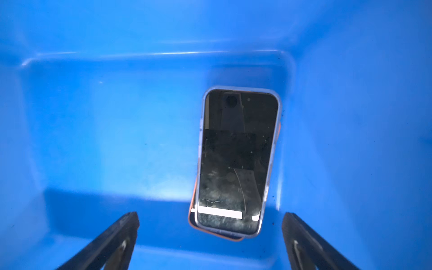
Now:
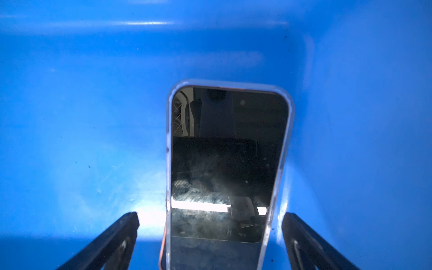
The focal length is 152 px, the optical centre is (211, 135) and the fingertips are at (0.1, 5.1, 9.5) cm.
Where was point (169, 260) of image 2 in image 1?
[197, 209]
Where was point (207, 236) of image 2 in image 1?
[224, 191]
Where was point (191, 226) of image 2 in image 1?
[213, 184]
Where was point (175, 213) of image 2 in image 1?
[202, 174]
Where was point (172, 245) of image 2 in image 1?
[199, 198]
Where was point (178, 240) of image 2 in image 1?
[204, 194]
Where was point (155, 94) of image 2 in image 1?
[193, 98]
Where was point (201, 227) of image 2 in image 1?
[220, 185]
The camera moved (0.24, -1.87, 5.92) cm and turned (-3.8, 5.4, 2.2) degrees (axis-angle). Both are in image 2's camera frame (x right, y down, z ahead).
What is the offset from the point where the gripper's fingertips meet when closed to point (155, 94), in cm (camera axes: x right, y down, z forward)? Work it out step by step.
Match in image 1: (193, 98)
Lens distortion: small
With the camera's turn undone = (193, 98) rotated by (3.8, -5.4, -2.2) degrees = (176, 87)
Parallax in x = 176 - 155 = 21 px
Pixels from centre = 176 - 211 = -35 px
Depth = (focal length * move right - pixels from centre * move ahead) / parallax = (152 * 0.24 - (-35) * 5.92) / 21 = (36.48 - (-207.2)) / 21 = 243.68 / 21 = 11.6 cm
Right of the camera: about -4.3 cm
Down from the camera: about -2.9 cm
Offset = (right, down, depth) - fingertips = (-4.3, -2.9, 11.6) - (0.1, 5.1, 9.5) = (-4.4, -8.0, 2.1) cm
Between the fingers? no
